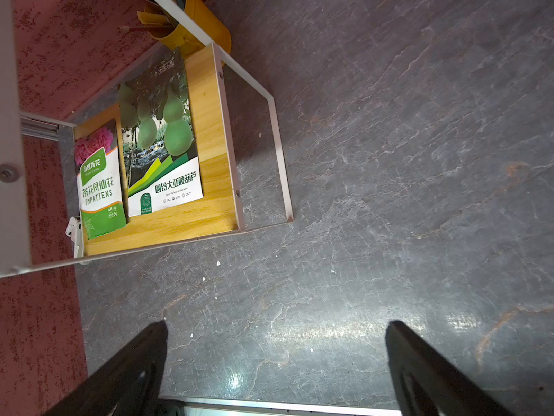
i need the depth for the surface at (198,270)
The depth is 473 millimeters.

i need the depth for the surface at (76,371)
The depth is 662 millimeters.

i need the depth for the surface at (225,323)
The depth is 448 millimeters.

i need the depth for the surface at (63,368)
The depth is 639 millimeters.

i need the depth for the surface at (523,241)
The depth is 279 millimeters.

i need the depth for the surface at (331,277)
The depth is 368 millimeters.

